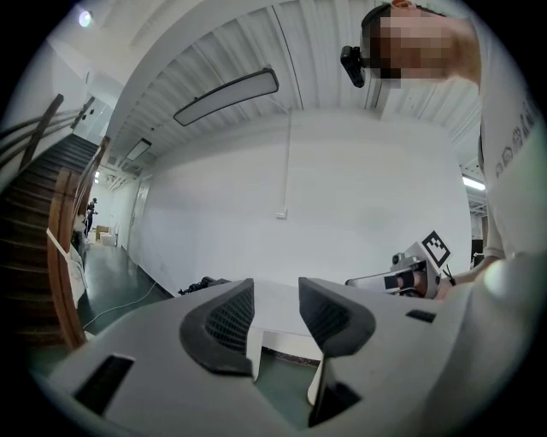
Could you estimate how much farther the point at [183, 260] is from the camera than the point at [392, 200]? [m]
0.55
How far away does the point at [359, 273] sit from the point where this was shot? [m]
0.81
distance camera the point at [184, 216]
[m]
1.50
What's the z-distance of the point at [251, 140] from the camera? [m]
1.36
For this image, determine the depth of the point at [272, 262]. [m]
1.03
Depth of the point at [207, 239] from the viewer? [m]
1.30
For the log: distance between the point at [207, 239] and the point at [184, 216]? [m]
0.56
